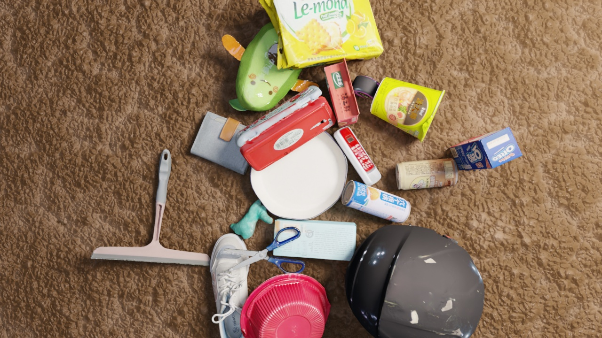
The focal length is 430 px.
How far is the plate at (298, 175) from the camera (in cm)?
92.3
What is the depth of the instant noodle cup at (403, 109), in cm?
87.7
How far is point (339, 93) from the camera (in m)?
0.852
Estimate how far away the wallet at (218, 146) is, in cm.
94.4
